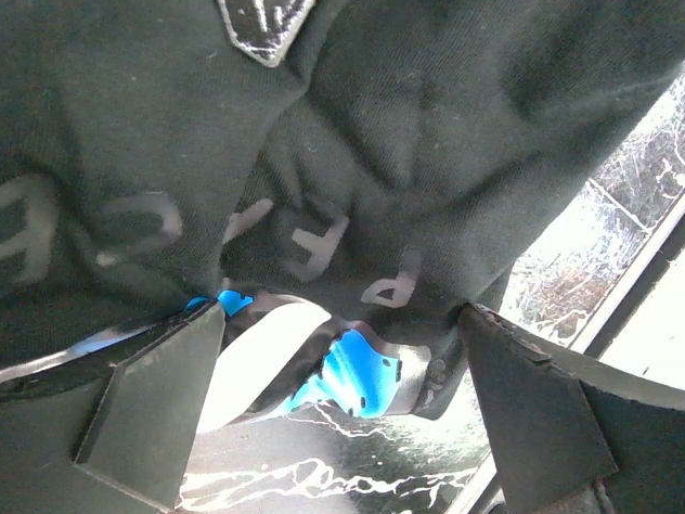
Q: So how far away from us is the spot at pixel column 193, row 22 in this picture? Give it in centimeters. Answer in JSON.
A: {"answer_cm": 10.2}
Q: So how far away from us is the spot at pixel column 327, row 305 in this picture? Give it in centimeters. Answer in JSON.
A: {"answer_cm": 15.8}
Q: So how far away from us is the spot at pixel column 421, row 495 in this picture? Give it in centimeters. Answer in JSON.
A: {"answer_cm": 27.7}
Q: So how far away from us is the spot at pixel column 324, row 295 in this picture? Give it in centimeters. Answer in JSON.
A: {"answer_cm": 15.6}
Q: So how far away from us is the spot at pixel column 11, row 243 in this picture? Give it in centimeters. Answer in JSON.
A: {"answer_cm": 11.9}
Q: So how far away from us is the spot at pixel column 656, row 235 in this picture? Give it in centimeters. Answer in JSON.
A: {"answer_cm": 25.4}
